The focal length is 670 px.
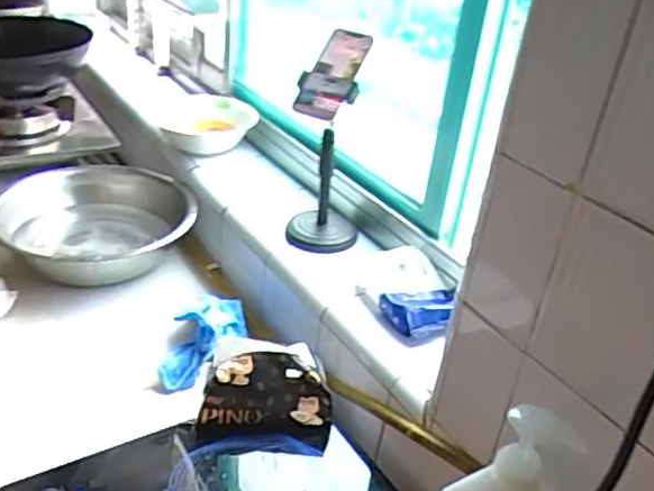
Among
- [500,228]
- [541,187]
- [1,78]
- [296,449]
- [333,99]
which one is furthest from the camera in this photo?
[1,78]

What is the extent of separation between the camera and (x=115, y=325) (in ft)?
3.30

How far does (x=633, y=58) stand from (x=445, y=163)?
453 mm

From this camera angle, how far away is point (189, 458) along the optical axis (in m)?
0.75

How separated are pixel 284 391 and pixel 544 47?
47.9cm

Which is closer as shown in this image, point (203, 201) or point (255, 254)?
point (255, 254)

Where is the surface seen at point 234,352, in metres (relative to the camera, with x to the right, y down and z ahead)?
(-0.111, 0.128, 0.808)

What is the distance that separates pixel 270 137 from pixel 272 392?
602mm

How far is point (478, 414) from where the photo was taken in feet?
2.19

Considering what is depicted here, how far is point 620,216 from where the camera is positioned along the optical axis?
1.634 feet

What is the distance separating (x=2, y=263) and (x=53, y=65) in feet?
1.53

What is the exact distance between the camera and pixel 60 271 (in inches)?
39.17

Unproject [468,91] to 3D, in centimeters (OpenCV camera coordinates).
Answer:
(17.8, -19.4, 85.4)

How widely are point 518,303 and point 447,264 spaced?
35.2cm

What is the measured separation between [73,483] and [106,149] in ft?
2.77

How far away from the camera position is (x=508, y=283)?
1.968ft

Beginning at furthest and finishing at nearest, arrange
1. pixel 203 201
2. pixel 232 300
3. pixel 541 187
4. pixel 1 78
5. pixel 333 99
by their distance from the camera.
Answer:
1. pixel 1 78
2. pixel 203 201
3. pixel 232 300
4. pixel 333 99
5. pixel 541 187

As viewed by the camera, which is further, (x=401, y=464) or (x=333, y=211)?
(x=333, y=211)

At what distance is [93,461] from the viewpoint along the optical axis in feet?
2.46

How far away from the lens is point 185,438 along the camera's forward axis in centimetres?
77.8

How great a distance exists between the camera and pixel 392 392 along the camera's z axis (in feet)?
2.57

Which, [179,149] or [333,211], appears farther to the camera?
[179,149]

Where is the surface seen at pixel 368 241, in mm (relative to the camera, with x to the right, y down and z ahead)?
(63, -7, 1040)
